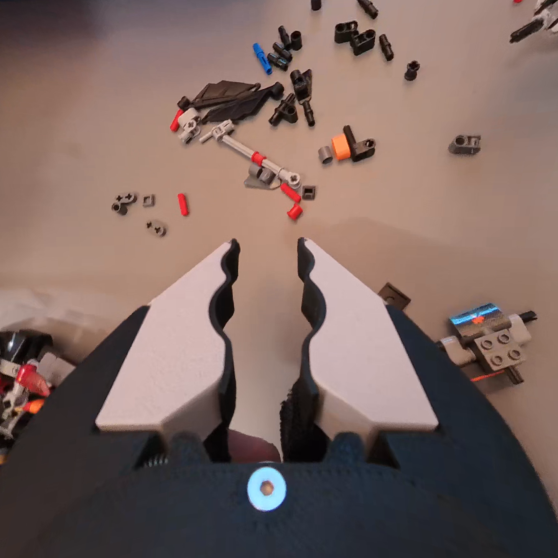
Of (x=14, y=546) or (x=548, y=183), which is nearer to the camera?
(x=14, y=546)

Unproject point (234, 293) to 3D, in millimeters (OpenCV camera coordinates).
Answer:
(-29, 9, 197)

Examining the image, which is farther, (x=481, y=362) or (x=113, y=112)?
(x=113, y=112)

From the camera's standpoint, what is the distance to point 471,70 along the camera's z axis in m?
0.190

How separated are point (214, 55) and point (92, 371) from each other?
238 mm

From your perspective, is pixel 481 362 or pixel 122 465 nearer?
pixel 122 465

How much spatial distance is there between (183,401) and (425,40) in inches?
9.75

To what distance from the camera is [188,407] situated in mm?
65

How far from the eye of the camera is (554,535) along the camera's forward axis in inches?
1.96

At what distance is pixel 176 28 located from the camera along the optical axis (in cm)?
23.0

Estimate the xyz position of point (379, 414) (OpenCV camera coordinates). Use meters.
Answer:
(0.020, 0.028, 0.065)

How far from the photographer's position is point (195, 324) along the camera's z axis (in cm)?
8.6

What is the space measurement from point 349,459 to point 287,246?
0.149 m

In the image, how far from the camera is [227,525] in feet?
0.149

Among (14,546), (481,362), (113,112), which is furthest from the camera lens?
(113,112)

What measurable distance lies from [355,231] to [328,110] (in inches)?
3.31

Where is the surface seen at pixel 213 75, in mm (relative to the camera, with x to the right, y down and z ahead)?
(-48, -148, 220)

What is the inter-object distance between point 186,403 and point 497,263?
0.181 meters

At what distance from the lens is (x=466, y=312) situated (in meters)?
0.166

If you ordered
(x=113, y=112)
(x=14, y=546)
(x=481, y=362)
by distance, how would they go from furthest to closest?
1. (x=113, y=112)
2. (x=481, y=362)
3. (x=14, y=546)

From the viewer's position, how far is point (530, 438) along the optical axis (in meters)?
0.162

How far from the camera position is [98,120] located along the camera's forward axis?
0.231m

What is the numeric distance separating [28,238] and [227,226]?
159 millimetres
